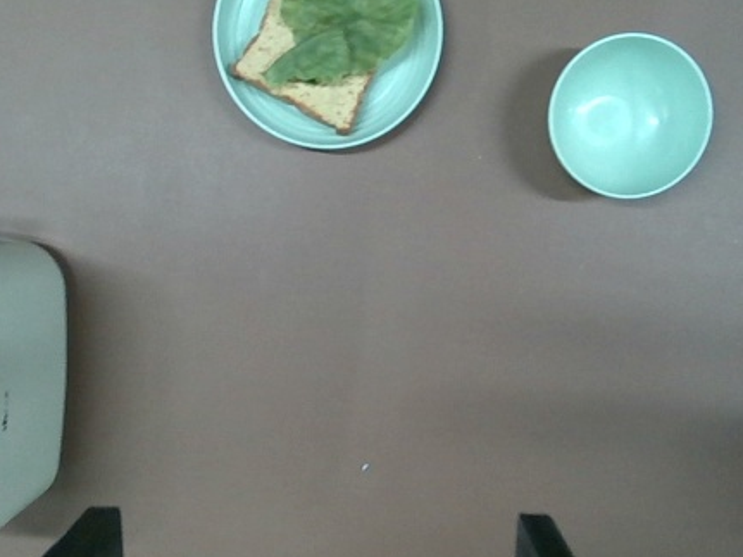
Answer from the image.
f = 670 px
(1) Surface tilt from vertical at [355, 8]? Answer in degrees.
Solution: 86°
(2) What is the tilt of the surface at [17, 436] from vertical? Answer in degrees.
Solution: 3°
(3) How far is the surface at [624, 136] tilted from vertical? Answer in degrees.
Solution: 82°
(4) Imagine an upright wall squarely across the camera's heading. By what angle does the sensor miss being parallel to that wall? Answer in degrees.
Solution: 86°
